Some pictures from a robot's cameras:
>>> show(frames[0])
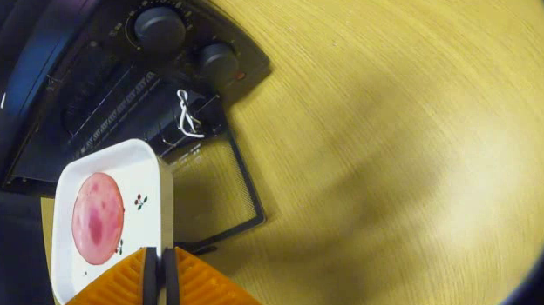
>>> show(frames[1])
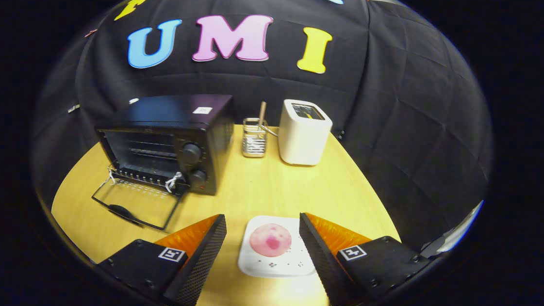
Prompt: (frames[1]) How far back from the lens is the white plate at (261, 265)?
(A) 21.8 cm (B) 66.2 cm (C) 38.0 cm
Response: A

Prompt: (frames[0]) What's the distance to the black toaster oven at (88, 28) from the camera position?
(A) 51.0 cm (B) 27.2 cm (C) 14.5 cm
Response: C

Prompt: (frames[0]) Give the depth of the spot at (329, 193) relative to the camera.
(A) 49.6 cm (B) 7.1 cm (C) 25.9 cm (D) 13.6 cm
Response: C

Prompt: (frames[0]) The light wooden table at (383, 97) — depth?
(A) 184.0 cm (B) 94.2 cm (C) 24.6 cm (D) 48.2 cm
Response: C

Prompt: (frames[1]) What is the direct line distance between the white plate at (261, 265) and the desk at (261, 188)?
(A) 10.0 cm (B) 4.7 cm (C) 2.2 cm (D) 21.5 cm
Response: D

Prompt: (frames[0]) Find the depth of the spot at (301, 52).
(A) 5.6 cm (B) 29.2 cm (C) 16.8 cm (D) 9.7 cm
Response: B

